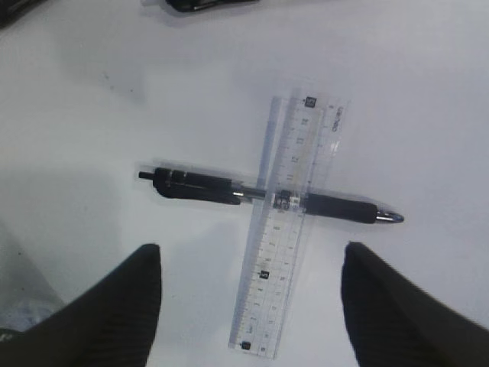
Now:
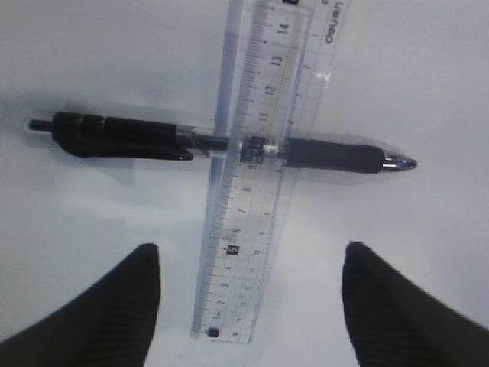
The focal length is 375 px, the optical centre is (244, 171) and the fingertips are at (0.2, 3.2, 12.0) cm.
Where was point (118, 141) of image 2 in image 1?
[193, 189]
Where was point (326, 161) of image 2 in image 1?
[334, 211]
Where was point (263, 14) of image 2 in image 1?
[292, 113]
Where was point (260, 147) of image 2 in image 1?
[287, 197]
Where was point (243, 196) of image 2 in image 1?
[273, 233]
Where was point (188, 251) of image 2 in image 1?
[231, 274]
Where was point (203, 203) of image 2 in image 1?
[245, 238]
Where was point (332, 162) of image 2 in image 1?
[339, 212]
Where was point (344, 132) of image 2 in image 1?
[348, 192]
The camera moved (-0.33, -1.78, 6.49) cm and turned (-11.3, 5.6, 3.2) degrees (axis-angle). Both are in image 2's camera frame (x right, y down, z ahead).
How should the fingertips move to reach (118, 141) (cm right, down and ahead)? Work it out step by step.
Match in image 1: (193, 189)
Lens distortion: small
Corrected for the turn = (193, 189) rotated by (11.3, -5.6, -3.2) degrees = (153, 118)
Parallax in x = 153 - 118 = 35 px
Pixels from centre = 153 - 244 = -91 px
Depth = (focal length * move right - pixels from centre * move ahead) / parallax = (375 * (-0.33) - (-91) * 6.49) / 35 = (-123.75 - (-590.59)) / 35 = 466.84 / 35 = 13.3 cm
Right of the camera = (x - centre x) * depth / focal length = (118 - 244) * 13.3 / 375 = -4.5 cm
Down from the camera = (y - centre y) * depth / focal length = (141 - 171) * 13.3 / 375 = -1.1 cm
From the fingertips = (right, down, depth) - fingertips = (-4.5, -1.1, 13.3) - (0.2, 3.2, 12.0) = (-4.7, -4.3, 1.3) cm
Between the fingers? no
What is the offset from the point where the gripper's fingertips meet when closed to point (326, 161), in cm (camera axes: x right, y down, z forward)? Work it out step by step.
Match in image 1: (334, 211)
Lens distortion: small
Corrected for the turn = (334, 211) rotated by (11.3, -5.6, -3.2) degrees = (296, 133)
Parallax in x = 296 - 326 = -30 px
Pixels from centre = 296 - 244 = 52 px
Depth = (focal length * move right - pixels from centre * move ahead) / parallax = (375 * (-0.33) - 52 * 6.49) / (-30) = (-123.75 - 337.48) / (-30) = -461.23 / (-30) = 15.4 cm
Right of the camera = (x - centre x) * depth / focal length = (326 - 244) * 15.4 / 375 = 3.4 cm
Down from the camera = (y - centre y) * depth / focal length = (161 - 171) * 15.4 / 375 = -0.4 cm
From the fingertips = (right, down, depth) - fingertips = (3.4, -0.4, 15.4) - (0.2, 3.2, 12.0) = (3.2, -3.6, 3.4) cm
Between the fingers? no
